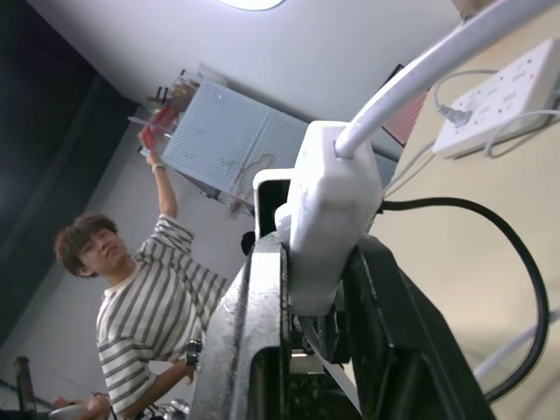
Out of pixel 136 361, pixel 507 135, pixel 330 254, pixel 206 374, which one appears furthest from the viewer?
pixel 136 361

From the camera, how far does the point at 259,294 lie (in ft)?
0.217

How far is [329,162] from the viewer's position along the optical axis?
7.0 centimetres

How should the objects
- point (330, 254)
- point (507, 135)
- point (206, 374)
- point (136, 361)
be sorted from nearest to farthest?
1. point (206, 374)
2. point (330, 254)
3. point (507, 135)
4. point (136, 361)

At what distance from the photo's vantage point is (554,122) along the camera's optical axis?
335 millimetres

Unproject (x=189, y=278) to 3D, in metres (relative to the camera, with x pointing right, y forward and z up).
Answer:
(-0.328, 1.319, -0.263)

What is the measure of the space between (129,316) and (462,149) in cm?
116.5

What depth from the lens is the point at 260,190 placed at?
0.180 meters

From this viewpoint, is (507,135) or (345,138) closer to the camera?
(345,138)

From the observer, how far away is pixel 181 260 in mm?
1357

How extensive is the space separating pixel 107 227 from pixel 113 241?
57 millimetres

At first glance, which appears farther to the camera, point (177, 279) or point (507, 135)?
point (177, 279)

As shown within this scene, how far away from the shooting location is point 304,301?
0.313 feet

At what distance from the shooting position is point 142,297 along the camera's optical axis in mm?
1231

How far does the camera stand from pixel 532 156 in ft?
1.118

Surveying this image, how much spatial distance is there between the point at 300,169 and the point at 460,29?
0.041 meters

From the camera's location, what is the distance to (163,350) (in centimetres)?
124.2

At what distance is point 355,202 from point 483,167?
1.377 feet

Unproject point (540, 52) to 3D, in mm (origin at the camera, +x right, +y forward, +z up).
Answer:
(274, 353, 163)

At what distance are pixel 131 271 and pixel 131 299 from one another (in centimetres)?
10.4

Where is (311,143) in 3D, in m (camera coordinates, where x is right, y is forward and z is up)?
(0.008, 0.078, 0.015)

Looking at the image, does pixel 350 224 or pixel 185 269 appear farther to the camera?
pixel 185 269
